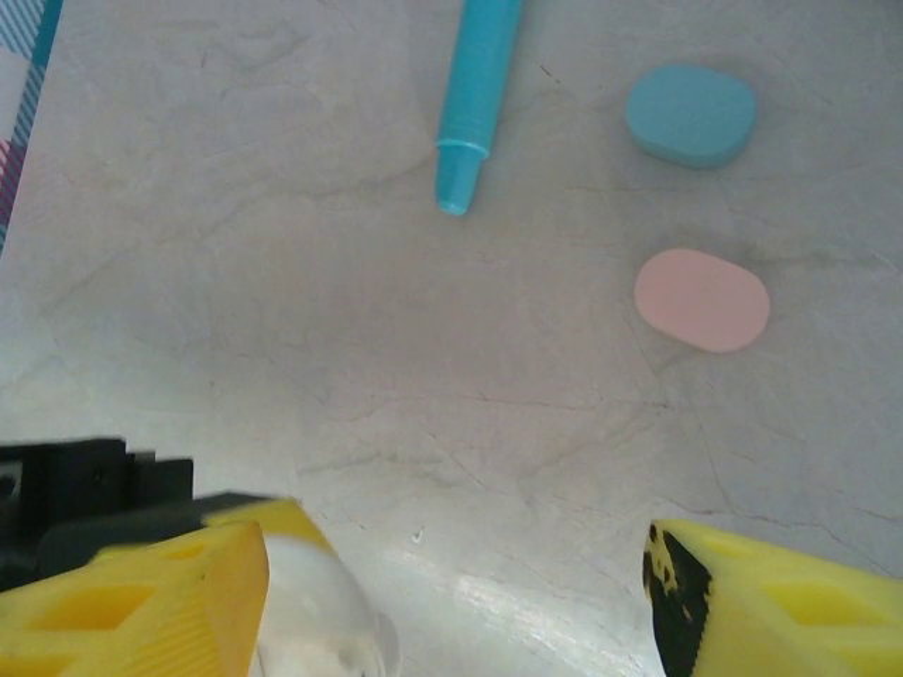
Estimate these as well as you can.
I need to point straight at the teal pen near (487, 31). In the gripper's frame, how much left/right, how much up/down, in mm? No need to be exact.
21 to the right / 91 up
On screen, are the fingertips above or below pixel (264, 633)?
above
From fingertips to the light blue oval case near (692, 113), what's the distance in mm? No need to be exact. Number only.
251
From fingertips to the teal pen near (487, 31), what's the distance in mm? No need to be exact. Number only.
297
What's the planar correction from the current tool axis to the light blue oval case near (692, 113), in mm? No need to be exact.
115 to the right / 54 up
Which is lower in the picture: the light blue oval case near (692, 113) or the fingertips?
the fingertips
